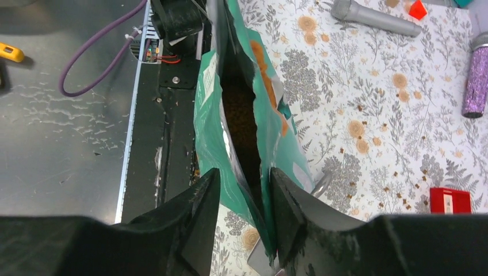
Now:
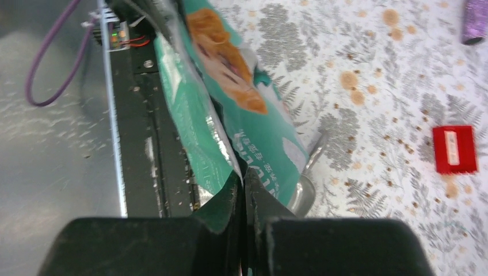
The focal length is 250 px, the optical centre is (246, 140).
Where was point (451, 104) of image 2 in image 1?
[449, 169]
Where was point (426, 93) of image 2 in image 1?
[426, 154]
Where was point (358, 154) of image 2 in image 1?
[357, 200]
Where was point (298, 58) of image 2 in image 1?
[312, 100]
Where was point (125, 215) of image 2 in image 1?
[118, 220]
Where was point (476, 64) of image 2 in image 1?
[473, 135]
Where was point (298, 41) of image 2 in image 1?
[314, 85]
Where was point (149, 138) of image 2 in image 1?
[161, 147]
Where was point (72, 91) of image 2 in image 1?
[98, 91]
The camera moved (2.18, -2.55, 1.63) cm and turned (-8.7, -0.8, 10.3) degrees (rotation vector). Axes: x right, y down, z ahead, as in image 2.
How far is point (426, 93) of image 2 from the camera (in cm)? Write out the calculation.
Same point in image 1: (426, 154)
Lens distortion: small
With the camera's turn undone = (426, 154) rotated by (8.7, 0.8, -10.3) degrees = (430, 83)
Shift in y = 83 − 93 = -10 px
Pixels from centre = 83 − 140 = -57 px
Depth = (focal length × move down − pixels from centre × move ahead) ÷ shift = (250 × (-2.55) − (-57) × 1.63) ÷ (-10) = (-637.5 − (-92.91)) ÷ (-10) = -544.59 ÷ (-10) = 54.5 cm
